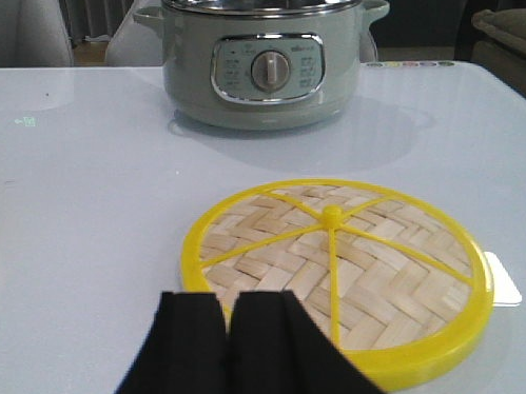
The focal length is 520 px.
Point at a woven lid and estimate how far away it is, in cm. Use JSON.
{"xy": [386, 273], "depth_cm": 34.0}
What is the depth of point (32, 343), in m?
0.331
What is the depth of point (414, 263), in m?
0.351
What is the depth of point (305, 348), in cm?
9.0
